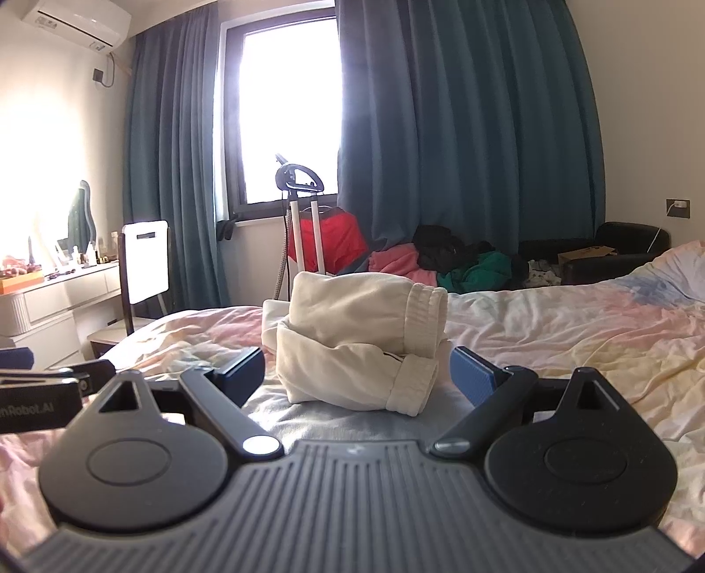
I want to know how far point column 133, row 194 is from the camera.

181cm

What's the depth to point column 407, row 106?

165cm

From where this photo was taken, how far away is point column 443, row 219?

180cm

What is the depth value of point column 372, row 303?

43cm

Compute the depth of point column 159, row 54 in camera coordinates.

166cm

